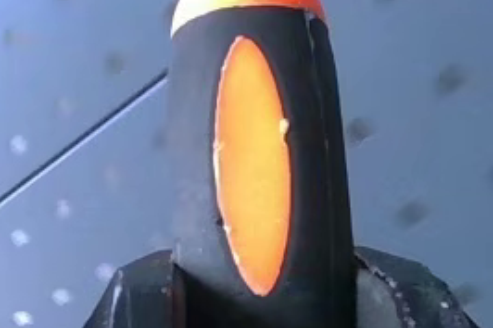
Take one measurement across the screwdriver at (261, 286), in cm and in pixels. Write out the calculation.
True size ≈ 2.0 cm
Opposite edges: (186, 291), (354, 281)
Size in the image = √((354 - 186)² + (291 - 281)²) = 168 px
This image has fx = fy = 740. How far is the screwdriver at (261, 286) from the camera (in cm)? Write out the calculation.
Distance from the camera = focal length · true size / size in the image = 740 · 2.0 / 168 = 8.8 cm
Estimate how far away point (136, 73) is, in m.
0.198
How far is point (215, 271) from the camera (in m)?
0.088
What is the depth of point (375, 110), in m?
0.170
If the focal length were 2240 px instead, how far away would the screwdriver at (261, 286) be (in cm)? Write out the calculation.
Distance from the camera = focal length · true size / size in the image = 2240 · 2.0 / 168 = 26.7 cm
